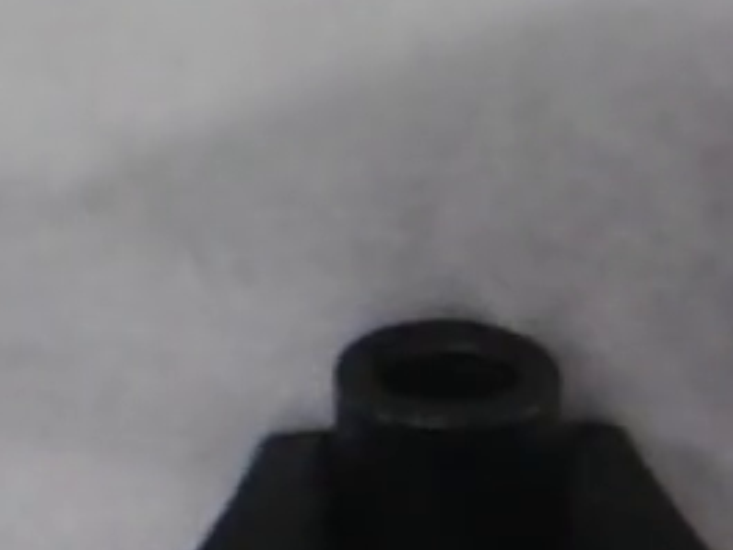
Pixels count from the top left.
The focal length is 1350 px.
Let me know whether the spot at (23, 145) is farther from the camera than 25 cm. Write 1 for yes and 0 for no.

0

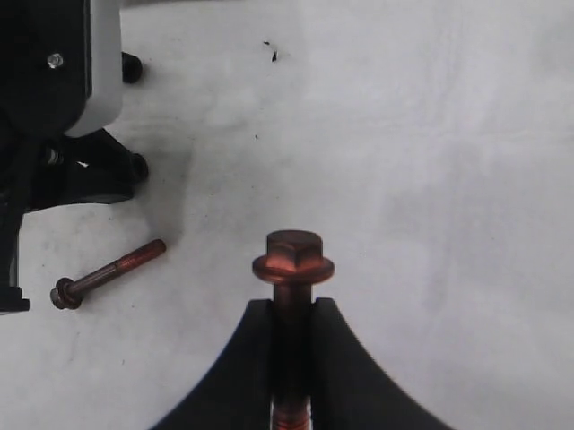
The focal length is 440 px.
Let me know whether the held bolt near (293, 261) is farther from the camera than 4 cm. Write 1 for yes and 0 for no.

1

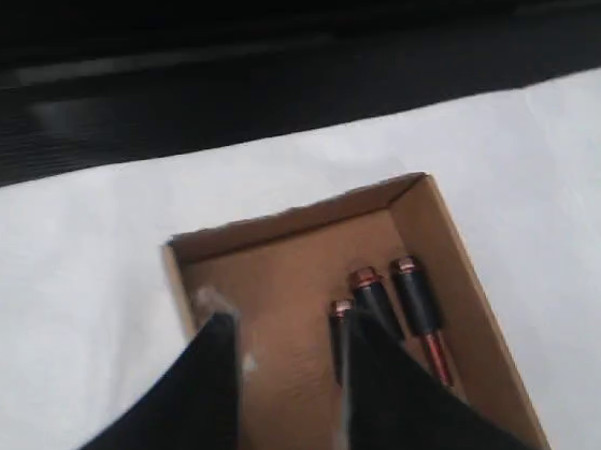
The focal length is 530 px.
Let me know whether the spot at (339, 51) is farther from the camera than 20 cm. Write 1 for yes and 0 for no.

1

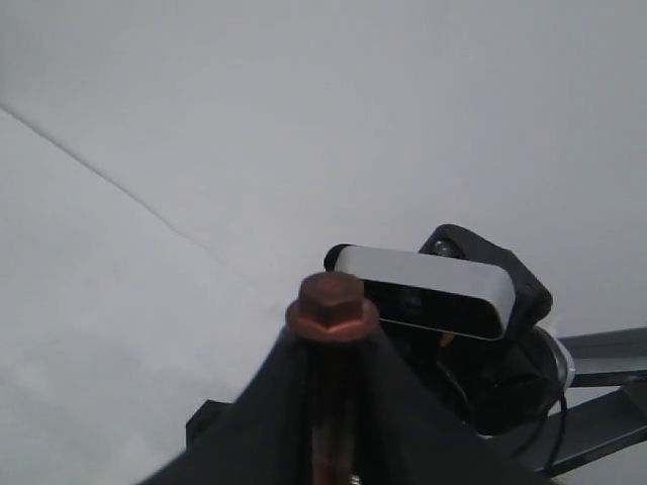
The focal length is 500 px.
Let me know whether the bolt near (332, 308) is farther from the camera than 4 cm. Write 1 for yes and 0 for no.

1

